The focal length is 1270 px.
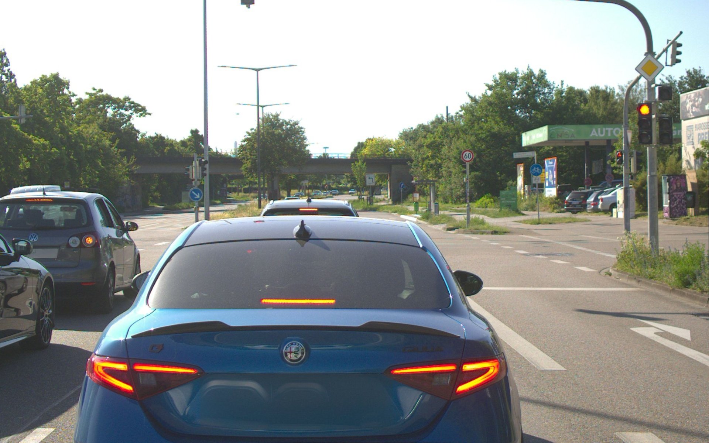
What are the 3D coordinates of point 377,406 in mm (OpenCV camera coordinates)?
(91, 677, 4559)

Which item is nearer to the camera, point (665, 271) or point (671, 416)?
point (671, 416)

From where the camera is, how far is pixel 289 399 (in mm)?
4550

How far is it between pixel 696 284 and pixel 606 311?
9.58ft

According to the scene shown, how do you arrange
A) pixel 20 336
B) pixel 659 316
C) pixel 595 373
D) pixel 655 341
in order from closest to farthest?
1. pixel 595 373
2. pixel 20 336
3. pixel 655 341
4. pixel 659 316

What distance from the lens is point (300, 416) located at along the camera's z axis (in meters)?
4.60

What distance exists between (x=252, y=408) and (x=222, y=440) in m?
0.16

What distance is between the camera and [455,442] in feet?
15.1

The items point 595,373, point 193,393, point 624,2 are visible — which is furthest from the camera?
point 624,2

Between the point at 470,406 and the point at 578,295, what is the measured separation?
15.7 meters

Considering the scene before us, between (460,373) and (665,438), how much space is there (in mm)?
3884

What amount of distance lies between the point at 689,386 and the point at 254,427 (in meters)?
6.59

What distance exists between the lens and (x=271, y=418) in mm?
4582

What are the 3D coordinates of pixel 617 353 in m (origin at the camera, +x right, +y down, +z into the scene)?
(2.66, 1.35, 12.67)

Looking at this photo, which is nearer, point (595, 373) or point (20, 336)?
point (595, 373)

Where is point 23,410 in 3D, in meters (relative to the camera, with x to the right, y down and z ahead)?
(-2.36, 1.38, 9.09)

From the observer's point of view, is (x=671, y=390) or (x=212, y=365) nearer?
(x=212, y=365)

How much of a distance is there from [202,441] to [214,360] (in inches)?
11.7

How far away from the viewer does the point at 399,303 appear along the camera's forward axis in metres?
5.06

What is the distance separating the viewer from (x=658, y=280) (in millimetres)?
21872

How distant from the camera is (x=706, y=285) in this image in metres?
19.3

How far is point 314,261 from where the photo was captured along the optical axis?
16.6 feet

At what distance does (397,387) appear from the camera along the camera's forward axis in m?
4.58
